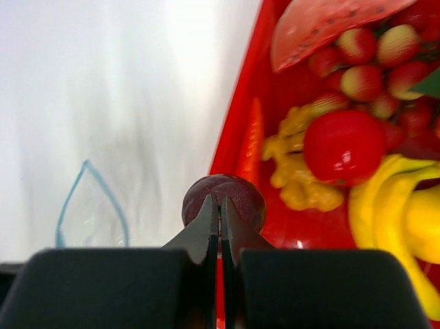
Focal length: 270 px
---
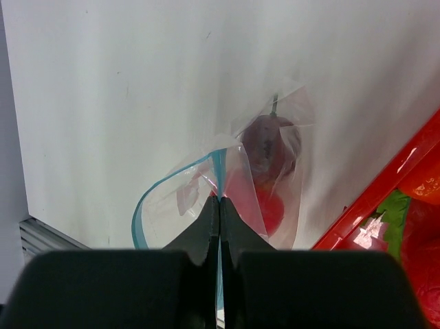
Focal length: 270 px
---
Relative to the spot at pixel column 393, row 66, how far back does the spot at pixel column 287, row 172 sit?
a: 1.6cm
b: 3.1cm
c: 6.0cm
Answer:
c: 6.0cm
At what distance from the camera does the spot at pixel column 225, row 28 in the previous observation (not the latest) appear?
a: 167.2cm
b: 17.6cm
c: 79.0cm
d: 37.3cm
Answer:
d: 37.3cm
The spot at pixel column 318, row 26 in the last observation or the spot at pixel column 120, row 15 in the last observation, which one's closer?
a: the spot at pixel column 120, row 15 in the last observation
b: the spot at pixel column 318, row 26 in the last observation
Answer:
b: the spot at pixel column 318, row 26 in the last observation
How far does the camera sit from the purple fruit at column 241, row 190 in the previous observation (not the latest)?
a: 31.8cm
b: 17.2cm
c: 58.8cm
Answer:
b: 17.2cm
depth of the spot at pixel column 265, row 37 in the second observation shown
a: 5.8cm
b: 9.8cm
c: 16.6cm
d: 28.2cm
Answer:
d: 28.2cm
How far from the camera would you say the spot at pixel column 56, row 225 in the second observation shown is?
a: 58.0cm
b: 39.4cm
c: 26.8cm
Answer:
a: 58.0cm
